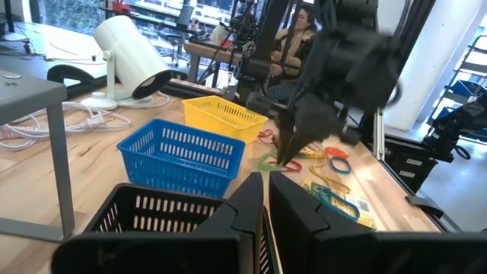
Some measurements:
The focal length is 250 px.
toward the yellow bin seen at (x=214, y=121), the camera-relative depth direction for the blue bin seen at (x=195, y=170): farther
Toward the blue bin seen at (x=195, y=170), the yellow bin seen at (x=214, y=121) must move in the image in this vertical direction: down.
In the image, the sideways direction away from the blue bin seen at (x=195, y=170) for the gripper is right.
